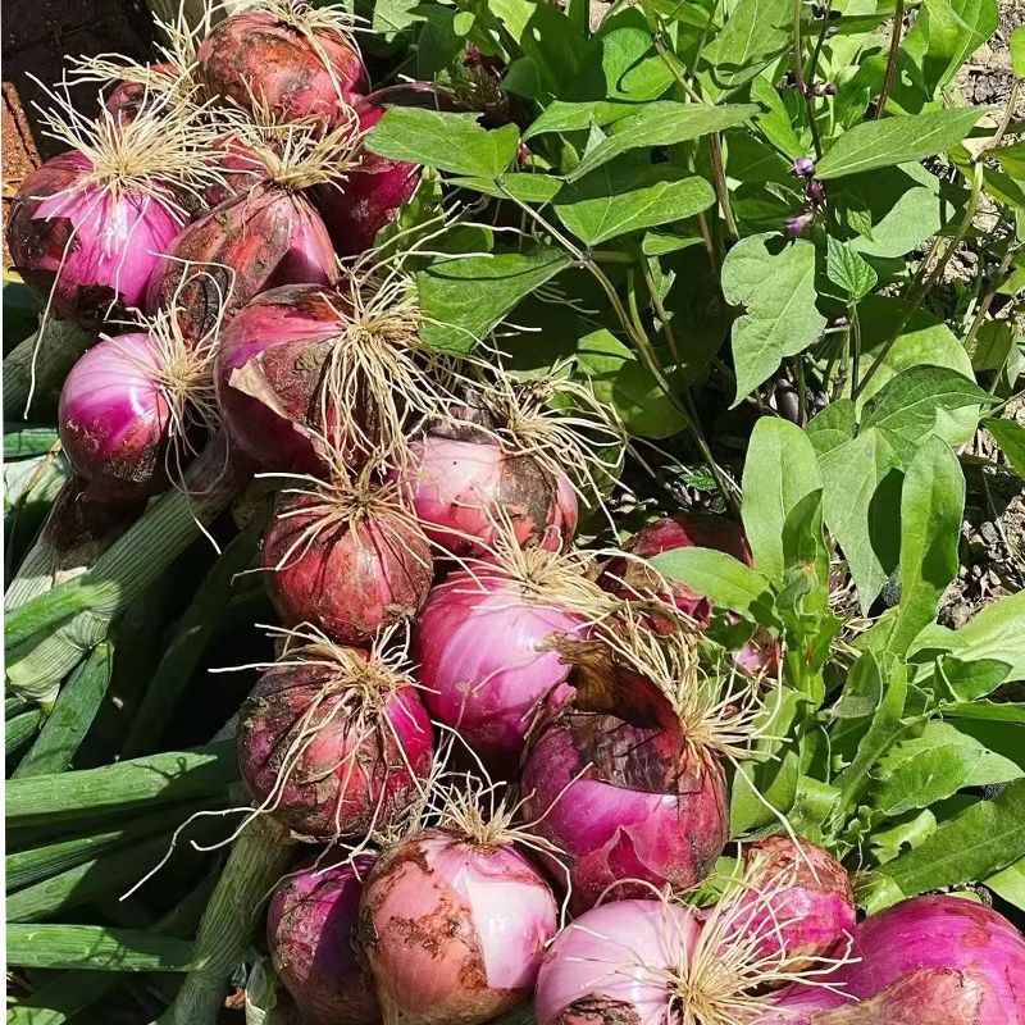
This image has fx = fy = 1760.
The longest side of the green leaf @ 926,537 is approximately 3 in.
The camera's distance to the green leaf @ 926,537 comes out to 28 in.
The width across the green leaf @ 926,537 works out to 1 in.
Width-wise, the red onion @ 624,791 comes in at 3 in.
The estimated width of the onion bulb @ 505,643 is 3 in.
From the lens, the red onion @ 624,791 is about 26 in away.
